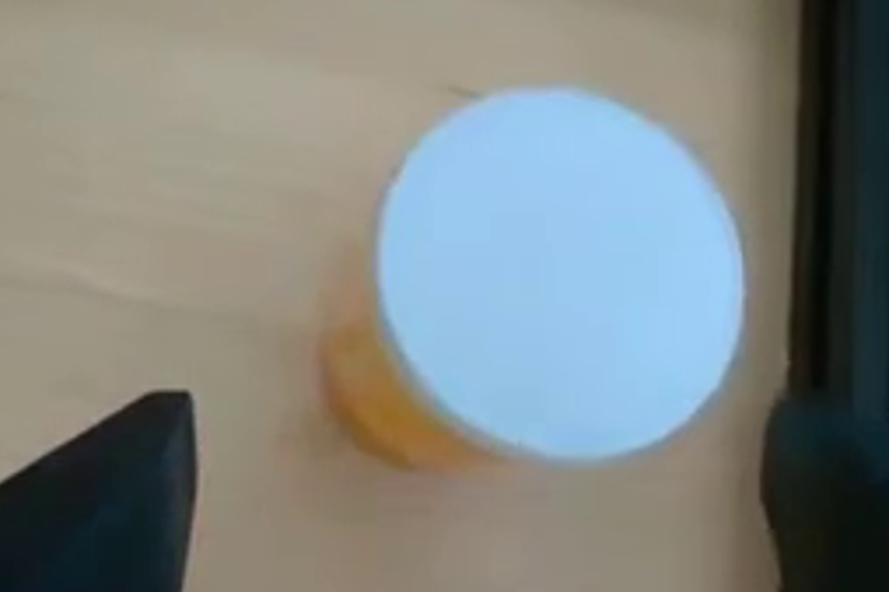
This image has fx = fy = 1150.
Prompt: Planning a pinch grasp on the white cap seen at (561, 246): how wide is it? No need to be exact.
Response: Around 5 centimetres

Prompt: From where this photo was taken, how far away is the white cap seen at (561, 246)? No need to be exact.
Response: Around 13 centimetres

